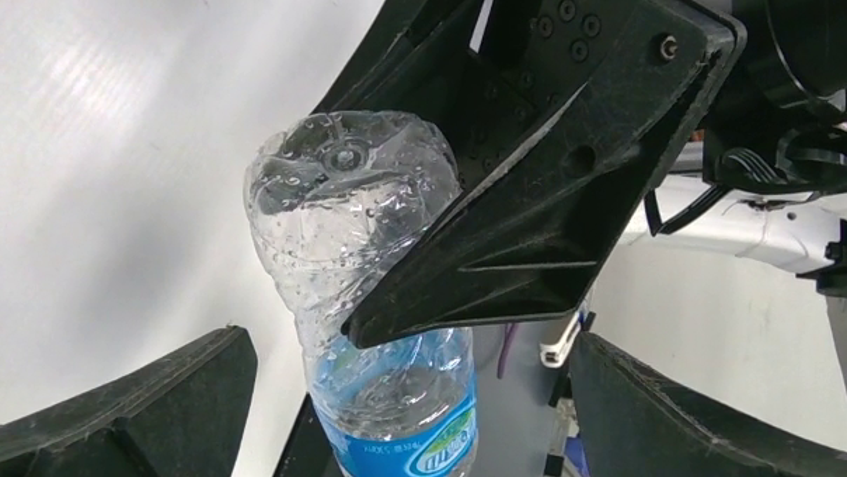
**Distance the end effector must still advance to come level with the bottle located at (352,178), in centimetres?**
4.5 centimetres

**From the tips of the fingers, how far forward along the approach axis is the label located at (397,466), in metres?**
0.006 metres

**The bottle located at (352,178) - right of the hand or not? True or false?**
false

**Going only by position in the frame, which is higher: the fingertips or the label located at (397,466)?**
the fingertips

